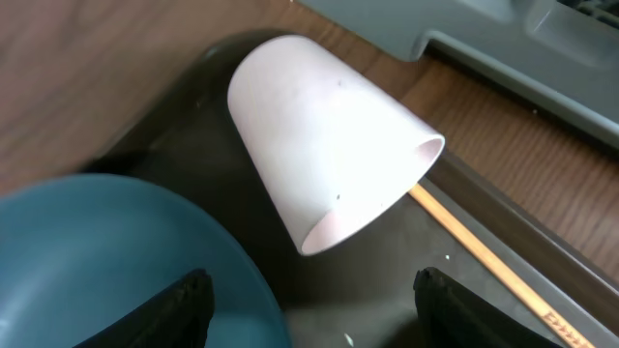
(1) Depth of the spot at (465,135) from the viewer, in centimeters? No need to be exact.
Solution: 18
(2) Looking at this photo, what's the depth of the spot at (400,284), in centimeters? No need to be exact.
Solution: 16
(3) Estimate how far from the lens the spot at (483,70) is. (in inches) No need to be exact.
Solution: 7
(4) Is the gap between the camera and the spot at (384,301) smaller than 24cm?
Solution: Yes.
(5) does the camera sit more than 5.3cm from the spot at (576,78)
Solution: Yes.
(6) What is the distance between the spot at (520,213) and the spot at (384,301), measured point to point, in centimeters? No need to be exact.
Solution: 8
